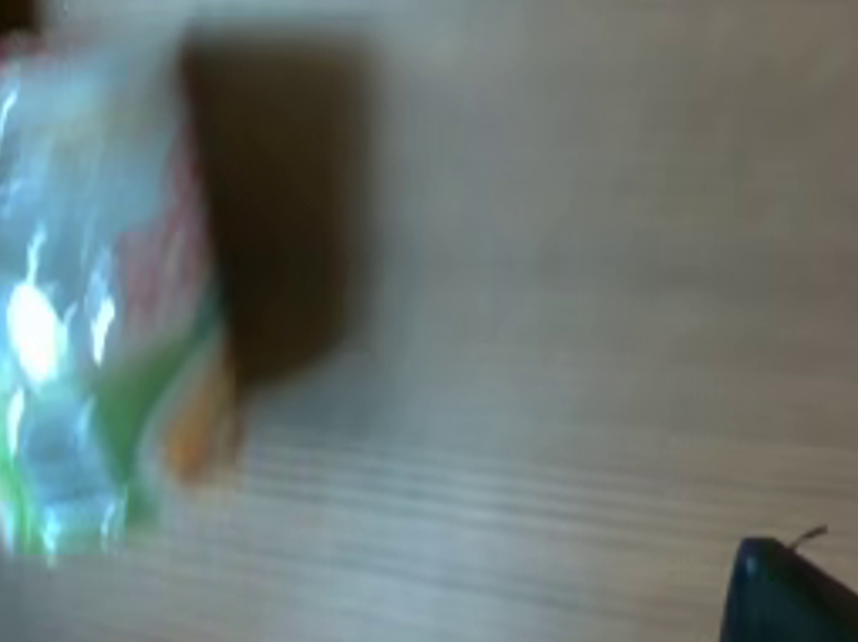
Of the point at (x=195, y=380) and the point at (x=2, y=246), the point at (x=195, y=380) is lower.
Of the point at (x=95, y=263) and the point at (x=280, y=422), the point at (x=280, y=422) is lower.
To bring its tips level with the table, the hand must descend 0.158 m.
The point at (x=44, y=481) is 0.072 m above the table.
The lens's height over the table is 0.232 m.
